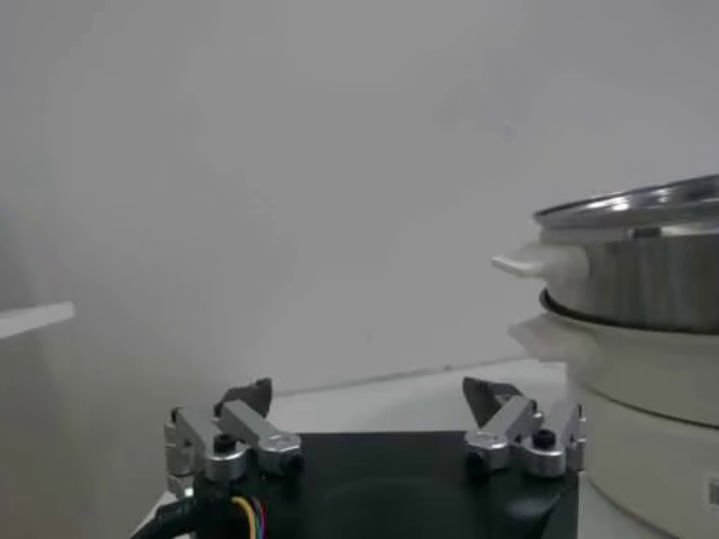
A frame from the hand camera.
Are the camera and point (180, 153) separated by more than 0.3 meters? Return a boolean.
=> true
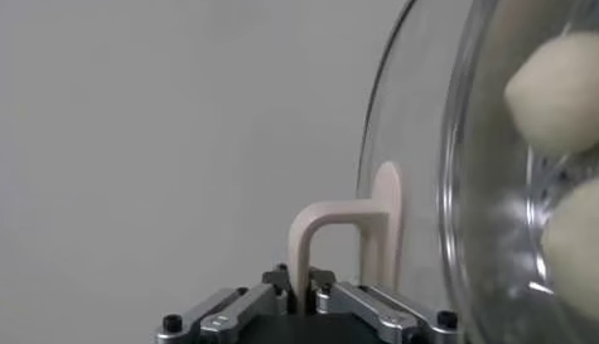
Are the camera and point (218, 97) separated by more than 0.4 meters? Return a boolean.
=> true
